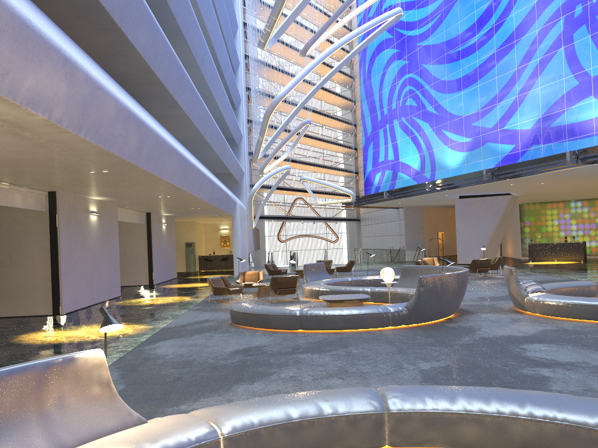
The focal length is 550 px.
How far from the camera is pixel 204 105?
1974 cm

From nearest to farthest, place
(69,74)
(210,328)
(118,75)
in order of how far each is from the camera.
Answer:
(69,74) → (210,328) → (118,75)

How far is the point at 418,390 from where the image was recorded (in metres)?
4.71

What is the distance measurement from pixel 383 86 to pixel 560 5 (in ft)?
51.9

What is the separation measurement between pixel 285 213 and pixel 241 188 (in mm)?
9948

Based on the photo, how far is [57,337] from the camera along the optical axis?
11.3 metres

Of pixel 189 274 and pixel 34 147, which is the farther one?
pixel 189 274

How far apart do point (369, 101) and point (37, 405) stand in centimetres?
3860

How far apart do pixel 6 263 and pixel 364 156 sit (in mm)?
29834

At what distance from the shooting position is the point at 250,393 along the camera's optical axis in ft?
21.0

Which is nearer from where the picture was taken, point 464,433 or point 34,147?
point 464,433

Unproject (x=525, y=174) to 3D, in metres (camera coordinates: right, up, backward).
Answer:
(9.91, 2.15, -24.38)

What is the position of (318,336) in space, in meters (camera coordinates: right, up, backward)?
(0.35, -2.05, -10.04)

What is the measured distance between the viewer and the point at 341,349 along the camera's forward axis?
8.80 metres

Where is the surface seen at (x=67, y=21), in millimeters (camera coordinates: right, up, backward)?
(-5022, 4388, -12132)

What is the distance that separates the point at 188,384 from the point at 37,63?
166 inches

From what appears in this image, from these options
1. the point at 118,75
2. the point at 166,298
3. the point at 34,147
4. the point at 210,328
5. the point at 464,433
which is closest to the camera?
the point at 464,433

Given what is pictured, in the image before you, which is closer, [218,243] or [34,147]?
[34,147]

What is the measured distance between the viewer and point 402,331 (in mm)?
10274

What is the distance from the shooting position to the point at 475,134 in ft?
94.6

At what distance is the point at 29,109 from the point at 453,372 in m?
6.13

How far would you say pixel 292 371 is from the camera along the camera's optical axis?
24.3ft

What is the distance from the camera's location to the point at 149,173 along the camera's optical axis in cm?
1265
